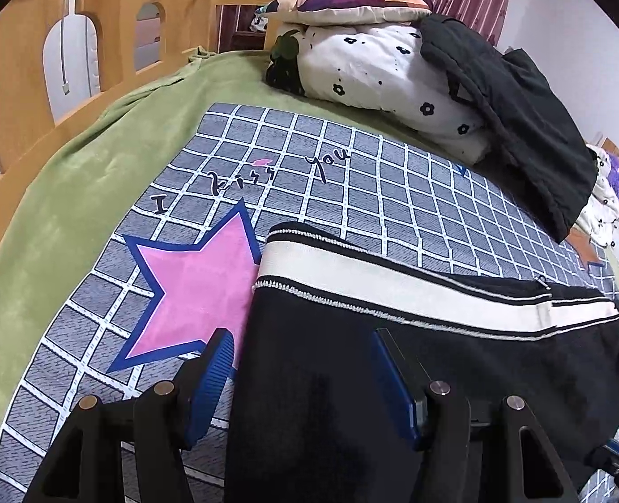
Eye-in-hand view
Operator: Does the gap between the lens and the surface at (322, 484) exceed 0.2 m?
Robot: no
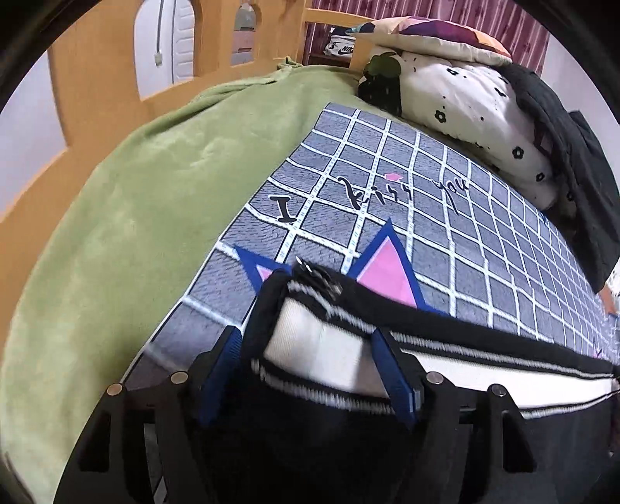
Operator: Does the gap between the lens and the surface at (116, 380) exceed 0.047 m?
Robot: yes
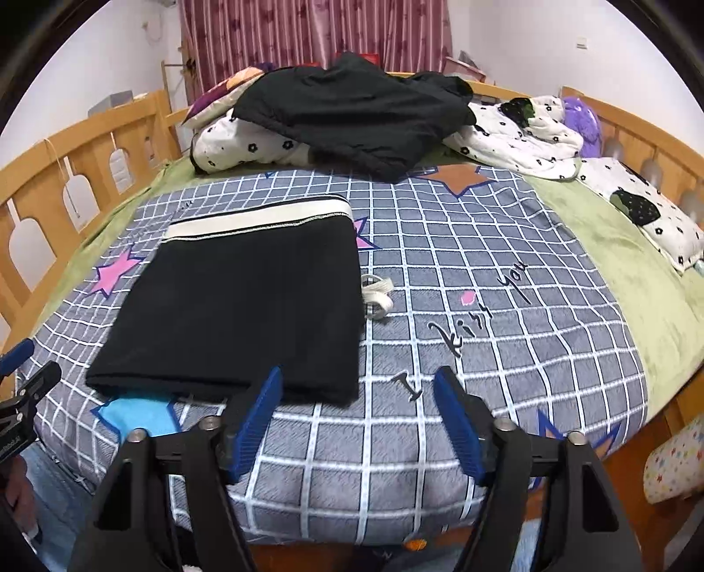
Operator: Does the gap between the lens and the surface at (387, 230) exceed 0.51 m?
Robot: no
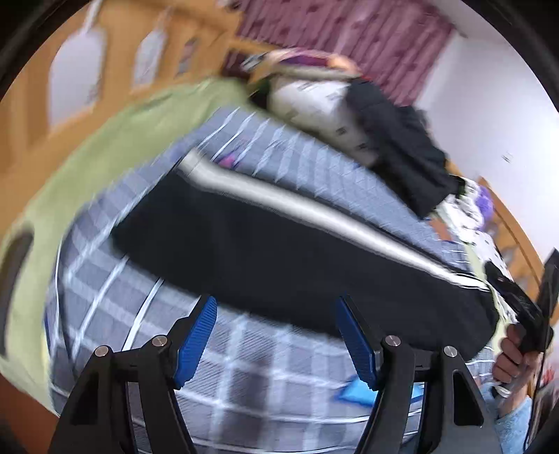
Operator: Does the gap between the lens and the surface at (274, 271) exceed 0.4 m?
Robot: no
